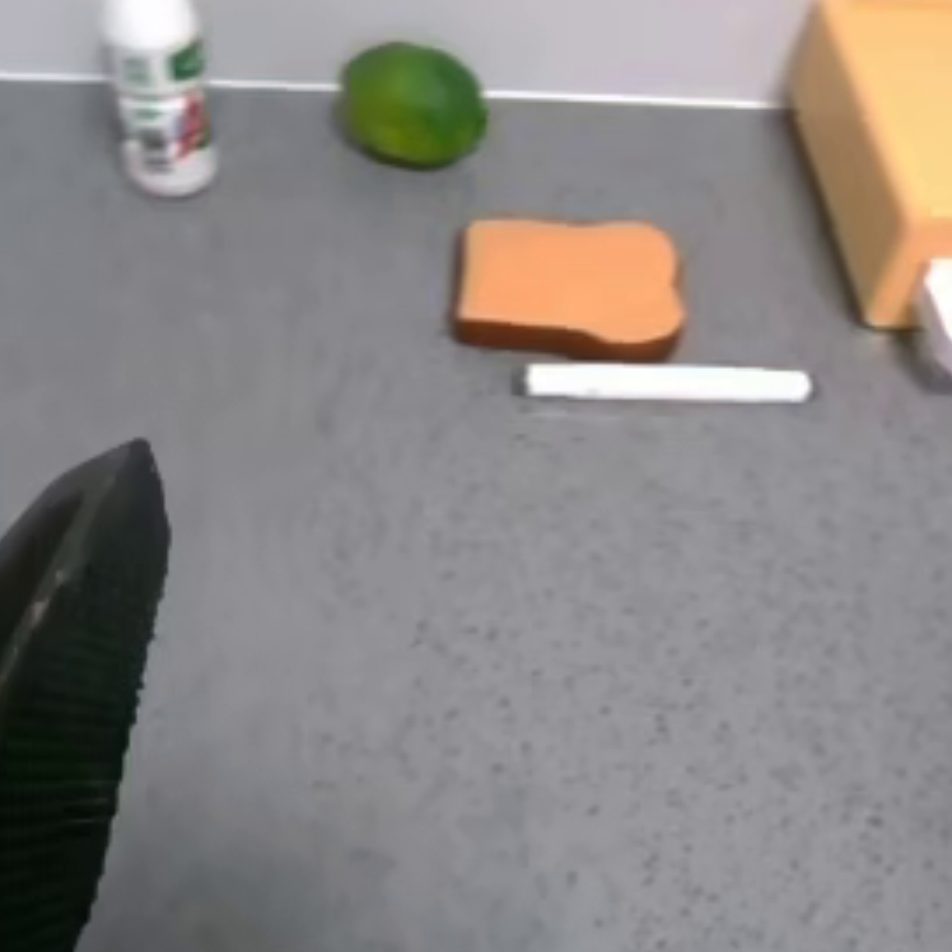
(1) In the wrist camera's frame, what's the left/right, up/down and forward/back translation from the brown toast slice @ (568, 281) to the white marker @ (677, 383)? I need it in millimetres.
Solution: right by 52 millimeters, down by 55 millimeters, back by 23 millimeters
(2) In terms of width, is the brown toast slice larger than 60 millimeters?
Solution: yes
